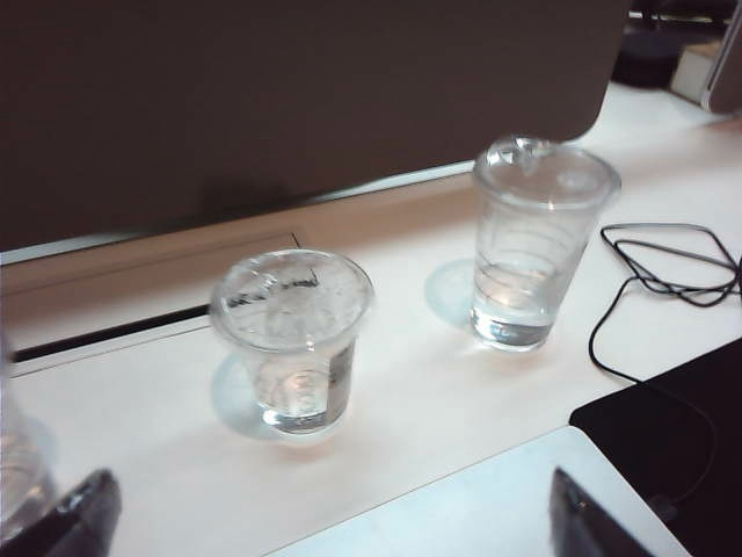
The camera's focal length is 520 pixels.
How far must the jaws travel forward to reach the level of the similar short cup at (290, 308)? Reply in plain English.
Looking down the gripper's axis, the fingertips are behind the similar short cup at (290, 308) by 190mm.
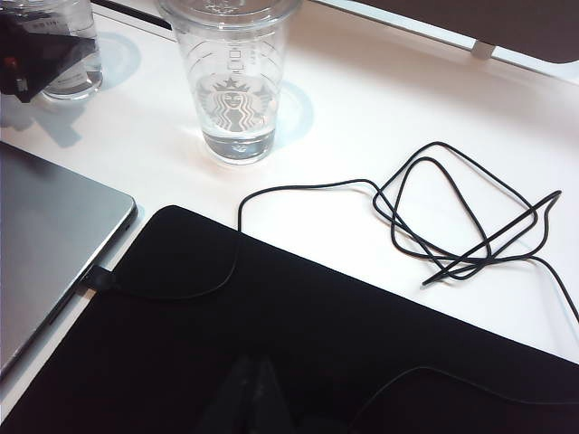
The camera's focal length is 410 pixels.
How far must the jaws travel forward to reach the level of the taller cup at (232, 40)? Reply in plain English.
Looking down the gripper's axis, the fingertips are behind the taller cup at (232, 40) by 216mm.
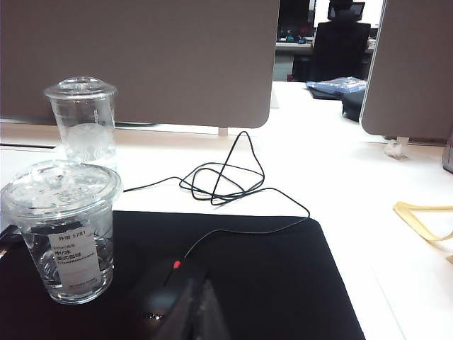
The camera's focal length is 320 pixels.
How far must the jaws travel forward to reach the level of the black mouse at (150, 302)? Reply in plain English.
Looking down the gripper's axis, the fingertips are behind the black mouse at (150, 302) by 105mm.
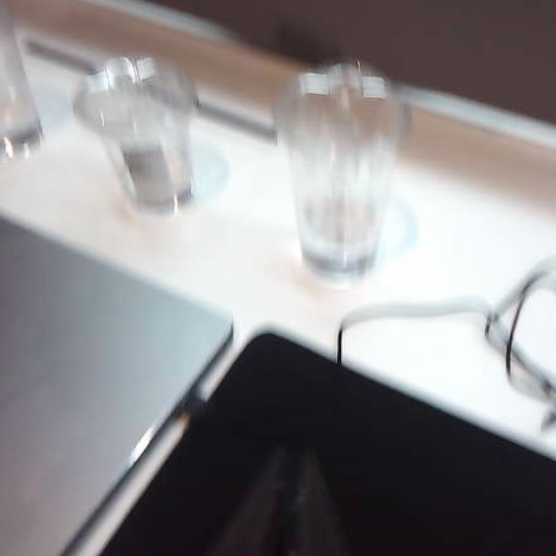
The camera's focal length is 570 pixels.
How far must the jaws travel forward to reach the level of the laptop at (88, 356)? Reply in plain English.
Looking down the gripper's axis, the fingertips are behind the laptop at (88, 356) by 238mm.
